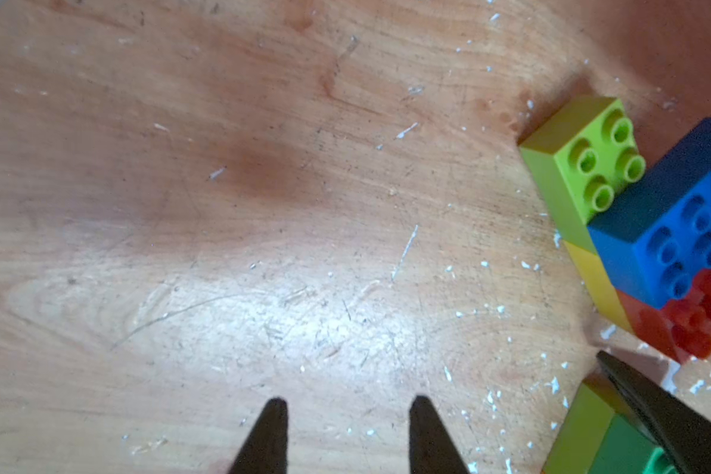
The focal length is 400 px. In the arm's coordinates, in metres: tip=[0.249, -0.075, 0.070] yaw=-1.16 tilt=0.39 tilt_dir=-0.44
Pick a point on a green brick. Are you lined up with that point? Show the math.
Green brick: pixel (581, 157)
Where the gripper would land: (301, 306)
Error right in the picture ≈ 0.094 m
Error up in the picture ≈ 0.052 m
Picture right, in the arm's axes = (cos(yaw), sin(yaw)) = (cos(-1.16), sin(-1.16)) = (0.399, -0.917)
Picture up, in the arm's axes = (-sin(yaw), cos(yaw)) = (0.917, 0.399)
Move = error right × picture right + error up × picture up = 0.094 × (0.399, -0.917) + 0.052 × (0.917, 0.399) = (0.085, -0.065) m
Target = tip + move = (0.249, -0.075) + (0.085, -0.065) = (0.334, -0.140) m
Length of the move = √(0.085² + (-0.065)²) = 0.107 m
Lined up (within 0.02 m)? 0.107 ≥ 0.02, so no
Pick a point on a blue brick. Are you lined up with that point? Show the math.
Blue brick: pixel (669, 224)
Where the gripper would land: (301, 306)
Error right in the picture ≈ 0.119 m
Error up in the picture ≈ 0.030 m
Picture right, in the arm's axes = (cos(yaw), sin(yaw)) = (cos(-1.16), sin(-1.16)) = (0.399, -0.917)
Picture up, in the arm's axes = (-sin(yaw), cos(yaw)) = (0.917, 0.399)
Move = error right × picture right + error up × picture up = 0.119 × (0.399, -0.917) + 0.030 × (0.917, 0.399) = (0.075, -0.097) m
Target = tip + move = (0.249, -0.075) + (0.075, -0.097) = (0.324, -0.172) m
Length of the move = √(0.075² + (-0.097)²) = 0.123 m
Lined up (within 0.02 m)? 0.123 ≥ 0.02, so no
